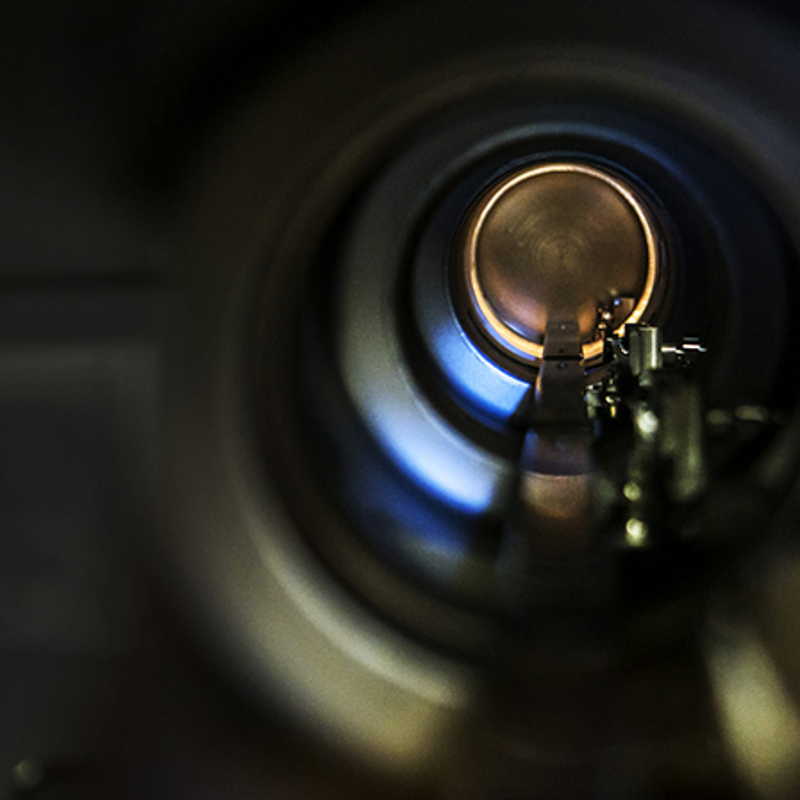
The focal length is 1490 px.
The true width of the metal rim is 40 mm.
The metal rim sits 306 mm from the camera.
